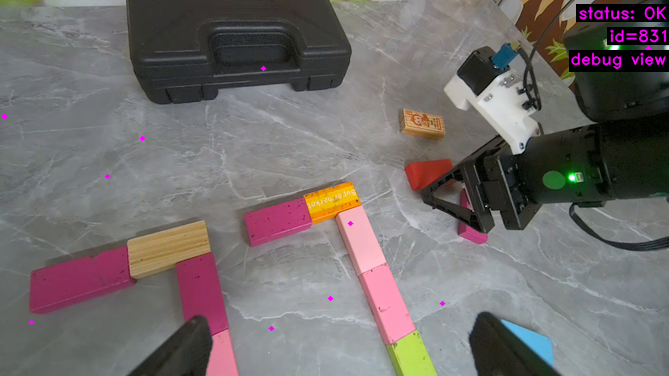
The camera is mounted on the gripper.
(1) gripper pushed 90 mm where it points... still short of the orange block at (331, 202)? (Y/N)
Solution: Y.
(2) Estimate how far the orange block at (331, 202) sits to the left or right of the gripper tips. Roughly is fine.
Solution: Left by 8 mm.
